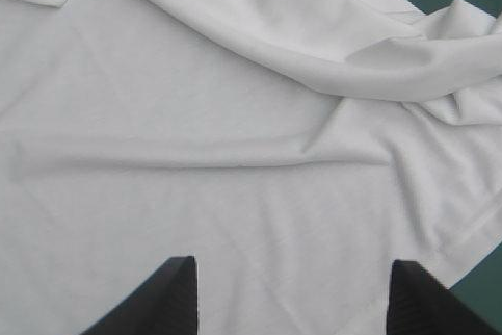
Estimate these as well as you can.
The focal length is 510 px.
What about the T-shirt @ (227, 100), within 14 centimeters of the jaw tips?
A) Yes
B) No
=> B
